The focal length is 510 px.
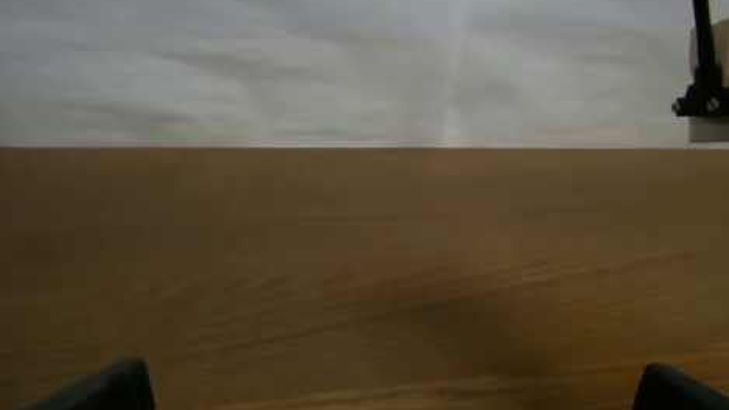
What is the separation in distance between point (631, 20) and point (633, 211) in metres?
0.26

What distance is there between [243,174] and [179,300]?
8.40 inches

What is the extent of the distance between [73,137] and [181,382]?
1.291ft

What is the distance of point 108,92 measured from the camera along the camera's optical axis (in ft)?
1.86

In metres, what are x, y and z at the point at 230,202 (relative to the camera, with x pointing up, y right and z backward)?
(0.002, -0.133, -0.509)

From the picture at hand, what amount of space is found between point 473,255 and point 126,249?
0.987ft

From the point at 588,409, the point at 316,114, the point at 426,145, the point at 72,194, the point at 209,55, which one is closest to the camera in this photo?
the point at 588,409

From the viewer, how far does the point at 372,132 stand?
65.2 cm

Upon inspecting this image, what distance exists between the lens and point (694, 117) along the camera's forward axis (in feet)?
0.76

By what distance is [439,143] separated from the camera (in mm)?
675

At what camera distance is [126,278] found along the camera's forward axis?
0.40 m

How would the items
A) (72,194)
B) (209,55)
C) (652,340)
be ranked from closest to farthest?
(652,340) → (72,194) → (209,55)

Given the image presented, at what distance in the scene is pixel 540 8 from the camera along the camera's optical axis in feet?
1.99

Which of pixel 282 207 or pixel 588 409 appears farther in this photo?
pixel 282 207

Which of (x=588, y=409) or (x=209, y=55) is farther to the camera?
(x=209, y=55)

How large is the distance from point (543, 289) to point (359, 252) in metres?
0.16

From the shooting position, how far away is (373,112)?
2.090ft

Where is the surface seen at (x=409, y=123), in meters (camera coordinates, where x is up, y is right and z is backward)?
(0.106, 0.059, -0.653)

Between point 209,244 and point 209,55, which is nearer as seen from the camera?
point 209,244

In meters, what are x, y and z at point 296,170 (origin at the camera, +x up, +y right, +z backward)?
(0.040, -0.078, -0.585)

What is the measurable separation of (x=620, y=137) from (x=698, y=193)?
14.2cm

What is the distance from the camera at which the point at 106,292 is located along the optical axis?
0.38m

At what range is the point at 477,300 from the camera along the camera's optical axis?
40.5 cm
